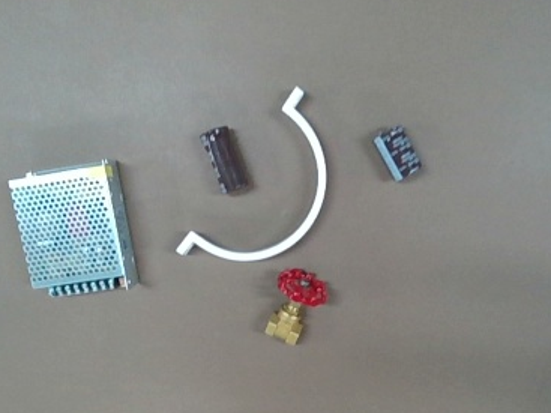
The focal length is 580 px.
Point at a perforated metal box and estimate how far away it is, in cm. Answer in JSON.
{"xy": [69, 209], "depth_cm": 56.5}
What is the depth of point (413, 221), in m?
0.582
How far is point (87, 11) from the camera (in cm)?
56.7
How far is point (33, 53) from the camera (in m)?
0.577
